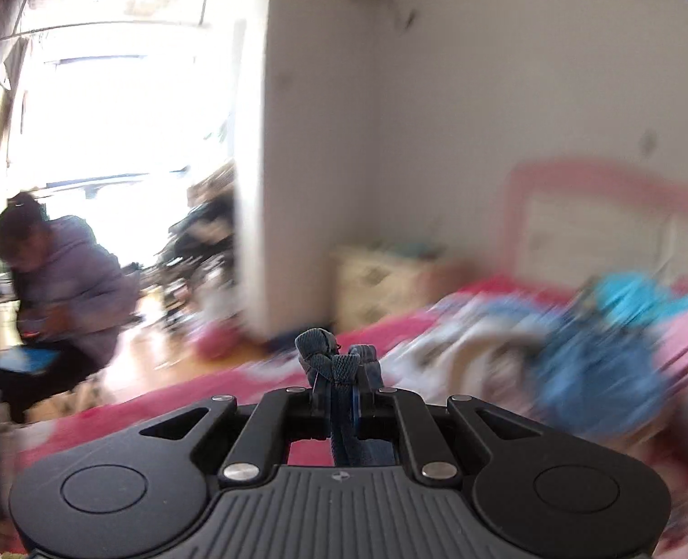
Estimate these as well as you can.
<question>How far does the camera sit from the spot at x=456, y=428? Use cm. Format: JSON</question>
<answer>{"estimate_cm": 8.2}</answer>
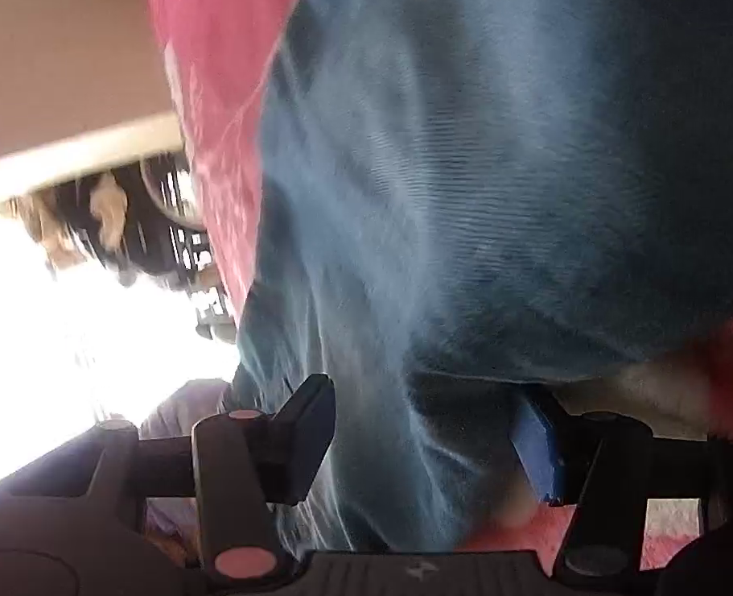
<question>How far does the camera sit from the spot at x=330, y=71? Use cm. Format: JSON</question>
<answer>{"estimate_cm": 16.7}</answer>
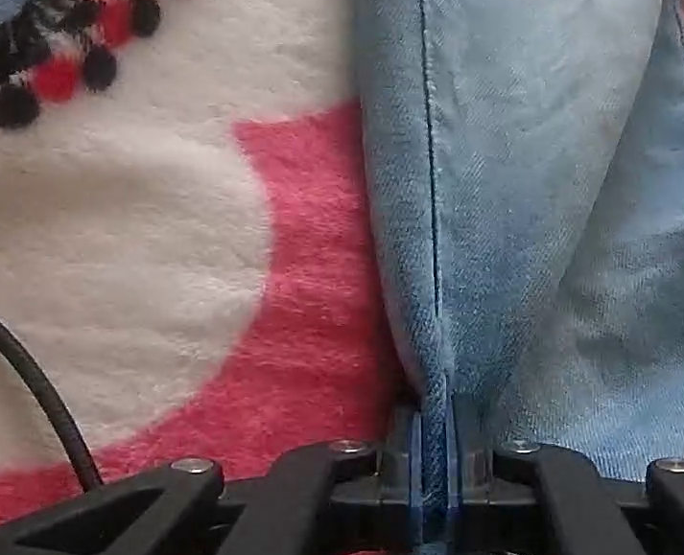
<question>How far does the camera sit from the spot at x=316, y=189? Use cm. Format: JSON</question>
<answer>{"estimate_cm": 14.0}</answer>
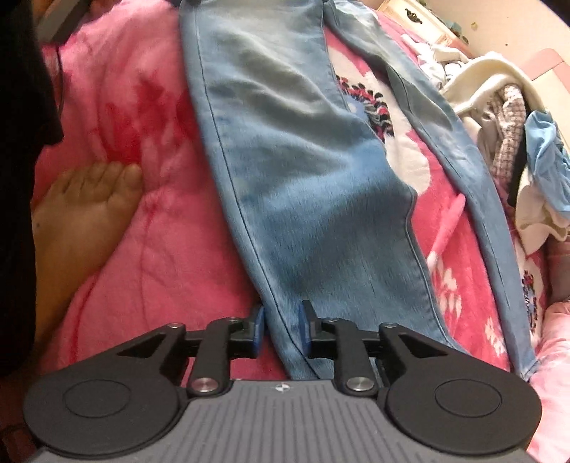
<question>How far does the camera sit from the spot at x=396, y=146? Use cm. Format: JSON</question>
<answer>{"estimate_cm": 24.4}</answer>
